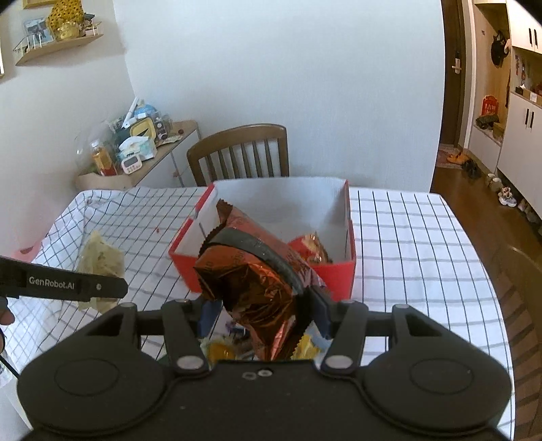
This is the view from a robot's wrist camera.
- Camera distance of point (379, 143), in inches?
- 44.8 inches
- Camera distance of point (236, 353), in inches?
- 12.8 inches
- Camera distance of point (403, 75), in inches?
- 34.3 inches
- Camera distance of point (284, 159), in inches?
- 45.1 inches
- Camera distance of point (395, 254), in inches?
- 17.3 inches
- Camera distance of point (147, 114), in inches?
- 42.3 inches
